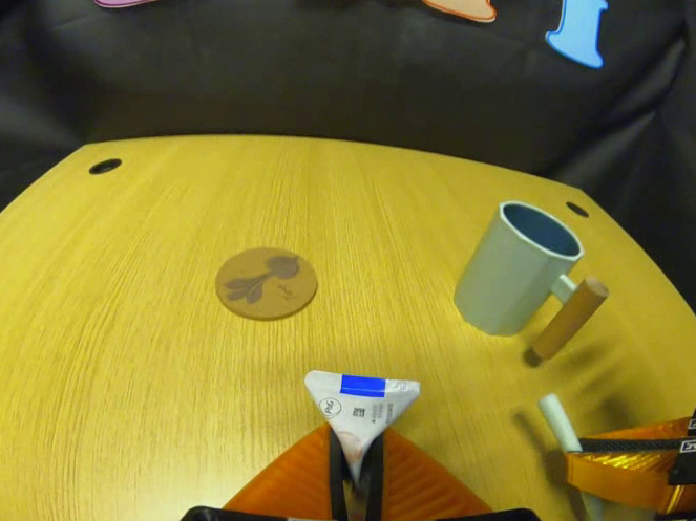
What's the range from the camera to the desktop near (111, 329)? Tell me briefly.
Close to 20.7 cm.

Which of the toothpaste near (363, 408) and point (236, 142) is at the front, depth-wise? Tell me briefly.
I'd say the toothpaste near (363, 408).

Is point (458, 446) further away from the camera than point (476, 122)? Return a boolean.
false

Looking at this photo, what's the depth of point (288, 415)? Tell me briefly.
Approximately 18.5 cm.

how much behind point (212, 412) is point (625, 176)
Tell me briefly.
by 40.3 cm

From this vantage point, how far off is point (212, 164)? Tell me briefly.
Depth: 45.3 cm.

